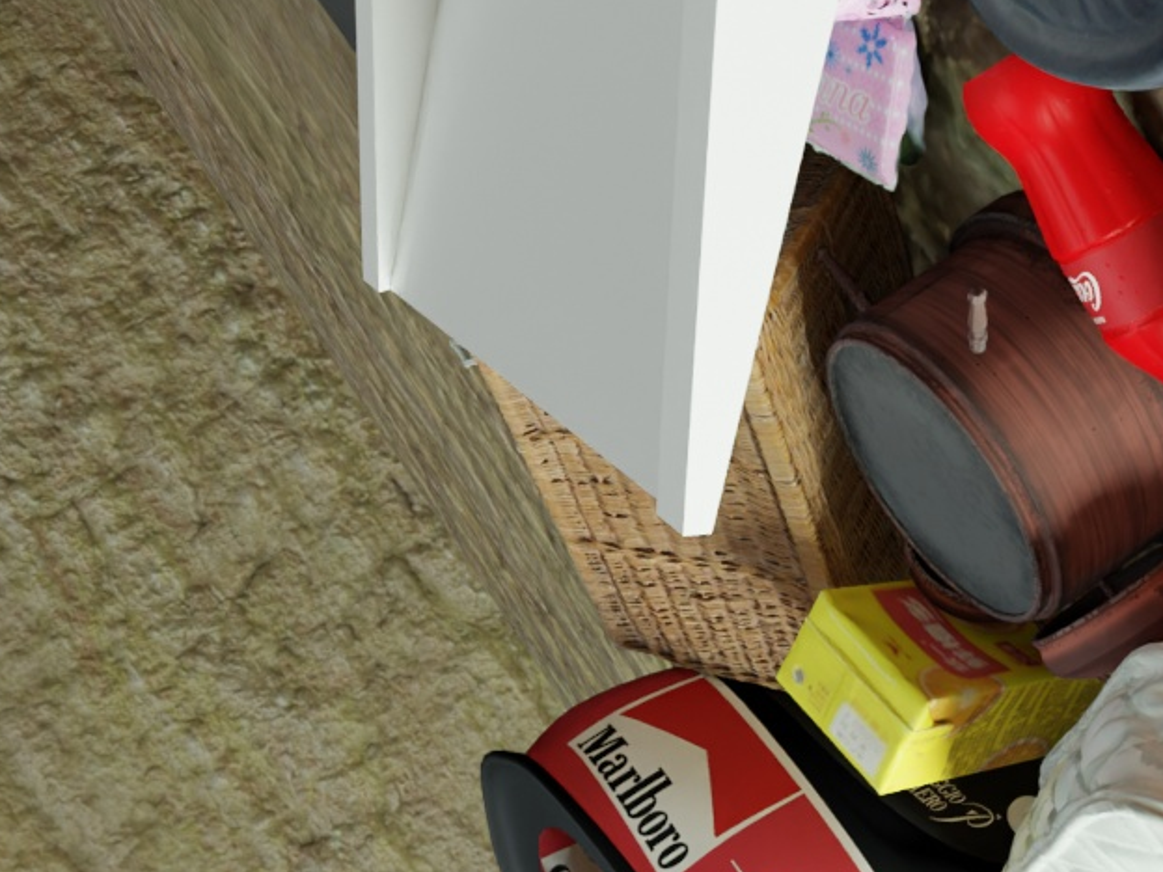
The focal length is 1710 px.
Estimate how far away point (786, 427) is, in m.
0.551
